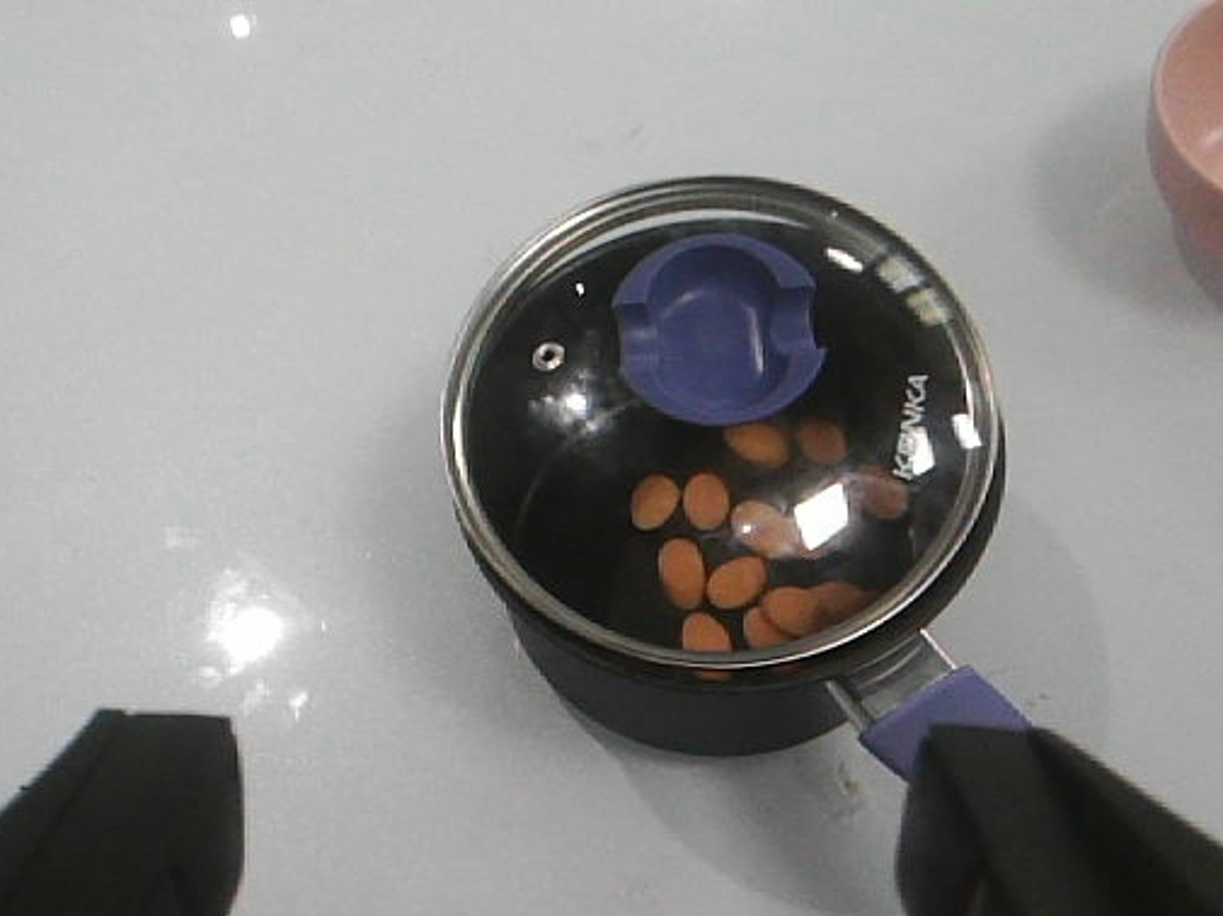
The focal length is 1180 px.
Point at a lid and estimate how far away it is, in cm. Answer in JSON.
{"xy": [720, 413], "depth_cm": 31.4}
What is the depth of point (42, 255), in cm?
55.1
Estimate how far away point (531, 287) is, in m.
0.402
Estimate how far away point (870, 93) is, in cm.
55.2
